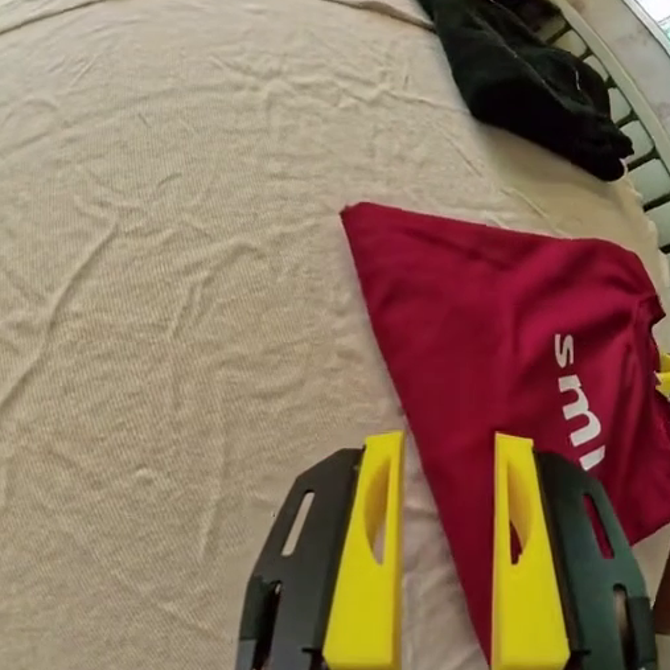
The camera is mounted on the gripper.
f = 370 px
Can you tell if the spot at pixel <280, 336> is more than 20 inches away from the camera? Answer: No.
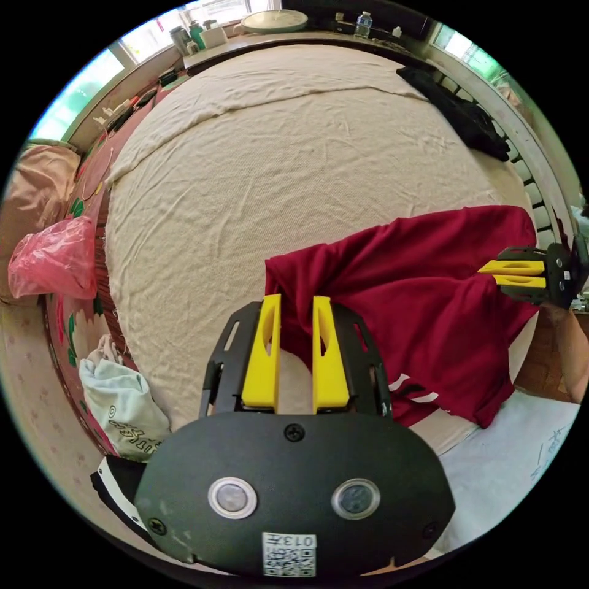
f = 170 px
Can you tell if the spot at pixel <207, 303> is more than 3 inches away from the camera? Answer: Yes.
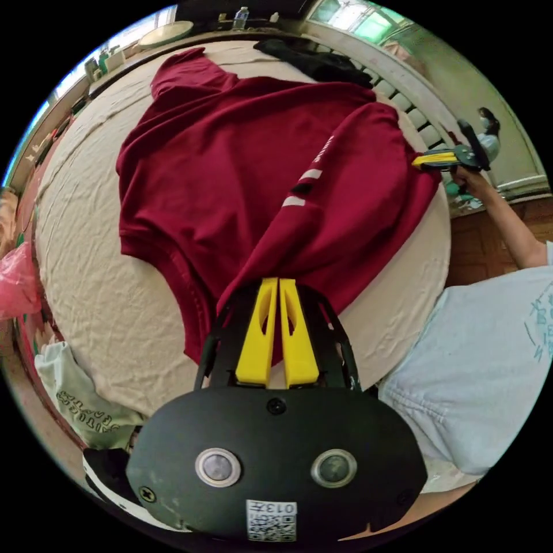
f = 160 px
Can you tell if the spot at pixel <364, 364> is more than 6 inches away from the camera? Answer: Yes.
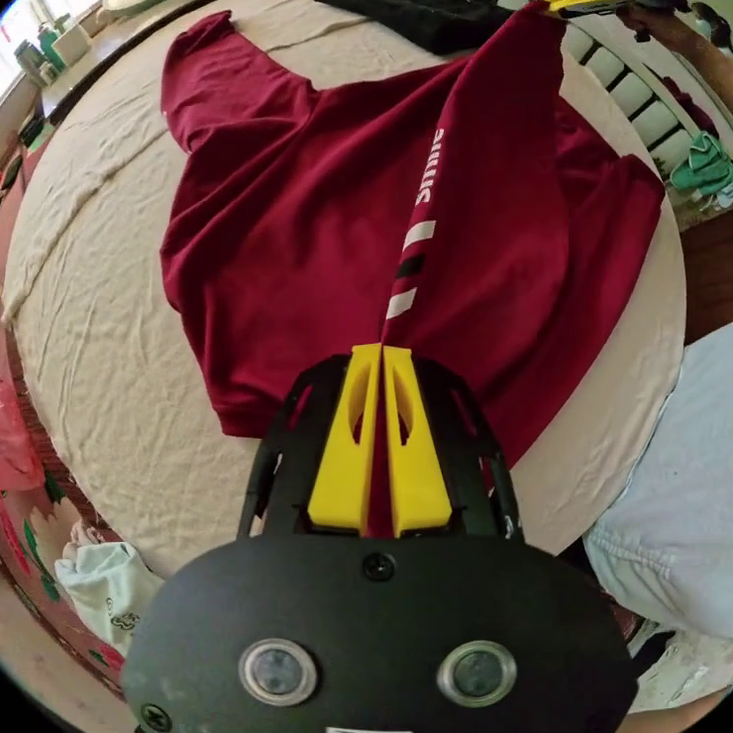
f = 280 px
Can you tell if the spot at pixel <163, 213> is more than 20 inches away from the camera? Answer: No.
